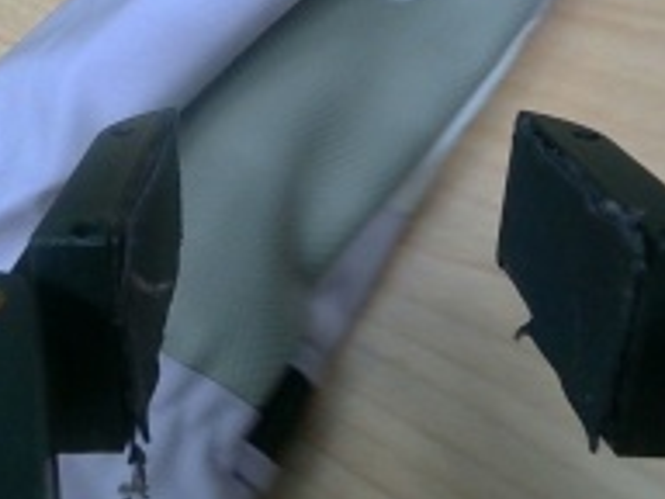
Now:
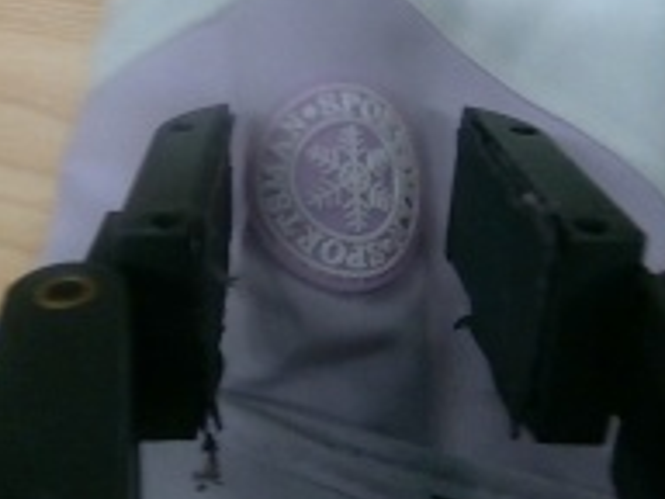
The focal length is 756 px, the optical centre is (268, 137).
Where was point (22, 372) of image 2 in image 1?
on the gripper
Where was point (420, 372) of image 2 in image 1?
moved
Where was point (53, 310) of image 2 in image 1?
on the gripper
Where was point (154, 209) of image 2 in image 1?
on the gripper
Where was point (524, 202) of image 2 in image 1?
on the gripper
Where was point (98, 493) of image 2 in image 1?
on the gripper
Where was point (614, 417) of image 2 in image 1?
on the gripper
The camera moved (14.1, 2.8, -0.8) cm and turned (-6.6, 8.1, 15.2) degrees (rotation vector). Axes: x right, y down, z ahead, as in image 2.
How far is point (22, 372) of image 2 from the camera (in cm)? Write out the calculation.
Match in image 1: it moves with the camera, so can't triangulate
Depth ≈ 5.9 cm
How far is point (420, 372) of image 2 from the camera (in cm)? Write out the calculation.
Match in image 1: it moved, so can't triangulate
Depth ≈ 9.3 cm
